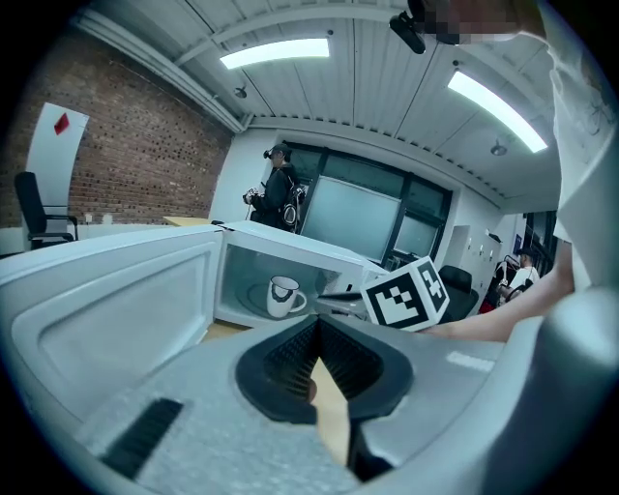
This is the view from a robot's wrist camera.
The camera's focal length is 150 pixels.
Q: Tell me the distance between the camera and the white cup @ (281,296).
A: Close to 0.3 m.
Q: Depth ordering question: pixel (338,125) in front of pixel (303,175) relative to the camera?
A: Yes.
Q: Given pixel (188,293) and pixel (308,283), return the one farther from the camera.
A: Pixel (308,283), it's more distant.
Q: Please report how much more distance separates the camera from pixel (413,241) than from pixel (297,371).
A: 2.3 m behind.
Q: Say how far the white cup @ (281,296) is from pixel (188,293).
A: 0.2 m or so.
Q: Camera distance of pixel (295,146)?
A: That's 2.7 m.
